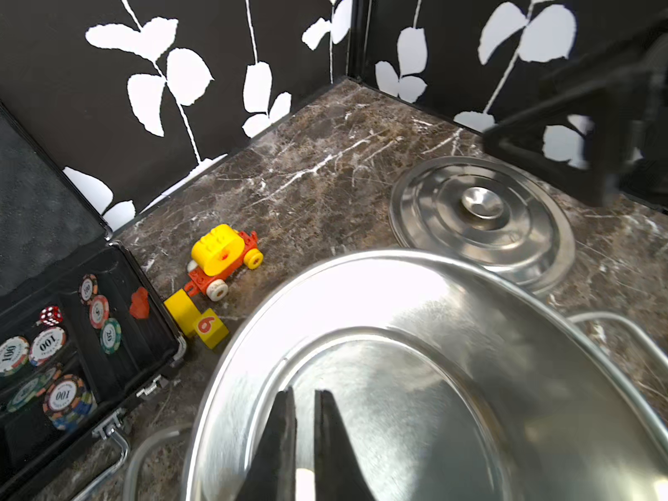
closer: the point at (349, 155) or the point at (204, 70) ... the point at (204, 70)
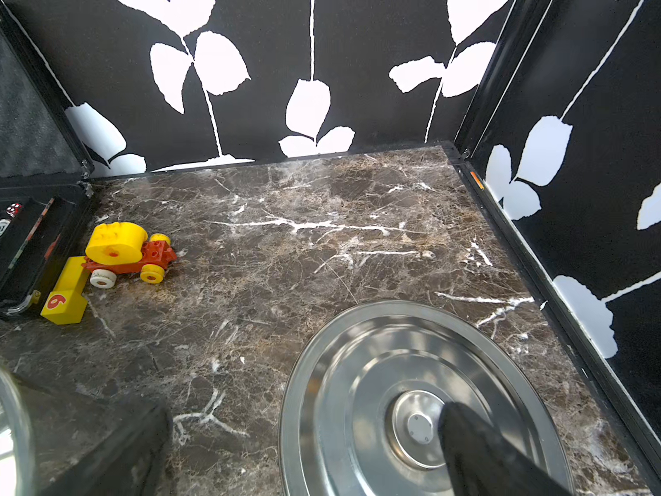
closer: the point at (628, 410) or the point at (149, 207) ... the point at (628, 410)
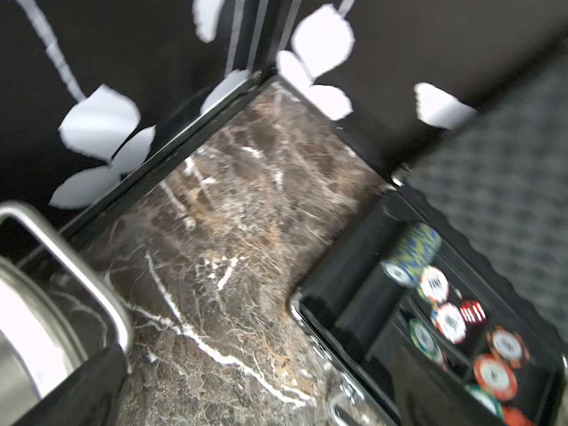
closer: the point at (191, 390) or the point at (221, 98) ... the point at (191, 390)
